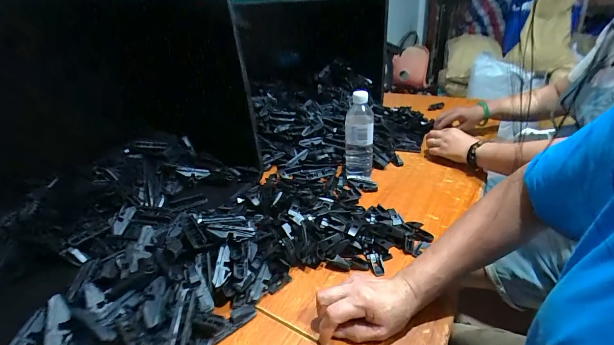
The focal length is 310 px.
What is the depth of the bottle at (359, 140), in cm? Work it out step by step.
Opposite edges: (359, 90), (359, 178)
Real size ≈ 20.2 cm
Size in the image = 178 - 90 = 88 px
Depth = focal length * real size / size in the image = 310 * 20.2 / 88 = 71.2 cm
